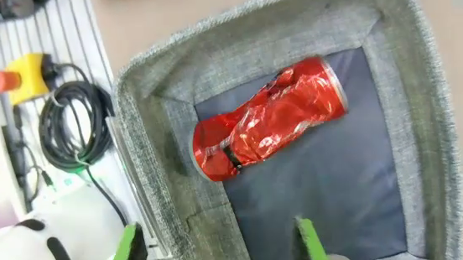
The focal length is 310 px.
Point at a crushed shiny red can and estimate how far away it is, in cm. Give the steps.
Position in the image: (267, 120)
Edges: (195, 159), (337, 78)
Apparent span = sqrt((337 - 195)**2 + (159 - 78)**2) = 163 px
True span ~ 13.1 cm
Distance from the camera = focal length * true span / apparent span = 310 * 13.1 / 163 = 24.9 cm
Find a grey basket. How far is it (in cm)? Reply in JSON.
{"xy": [418, 97], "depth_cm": 19.9}
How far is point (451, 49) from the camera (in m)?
0.21
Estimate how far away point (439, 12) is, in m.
0.20
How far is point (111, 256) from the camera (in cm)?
47.5
